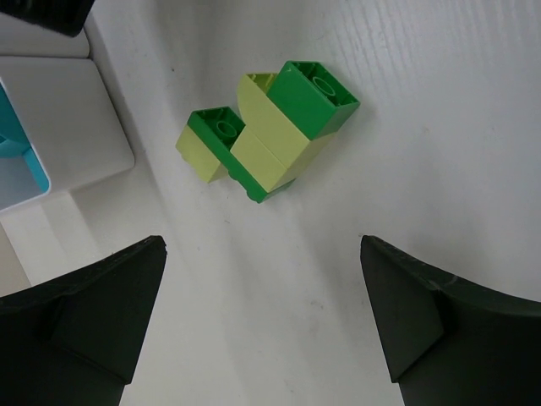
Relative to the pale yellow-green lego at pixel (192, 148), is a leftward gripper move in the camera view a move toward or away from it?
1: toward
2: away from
1: toward
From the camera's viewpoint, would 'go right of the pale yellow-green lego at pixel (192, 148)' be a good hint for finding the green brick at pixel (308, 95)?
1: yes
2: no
1: yes
